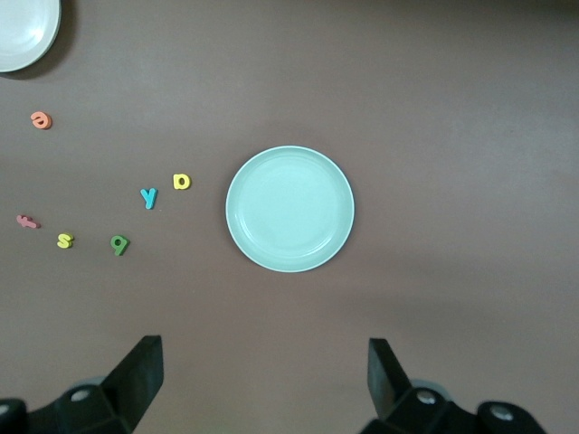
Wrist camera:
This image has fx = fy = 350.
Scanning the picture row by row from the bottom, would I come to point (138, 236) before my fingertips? no
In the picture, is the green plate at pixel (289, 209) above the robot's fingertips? yes
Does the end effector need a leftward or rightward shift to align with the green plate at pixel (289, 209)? right
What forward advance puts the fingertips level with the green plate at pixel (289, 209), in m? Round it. 0.40 metres
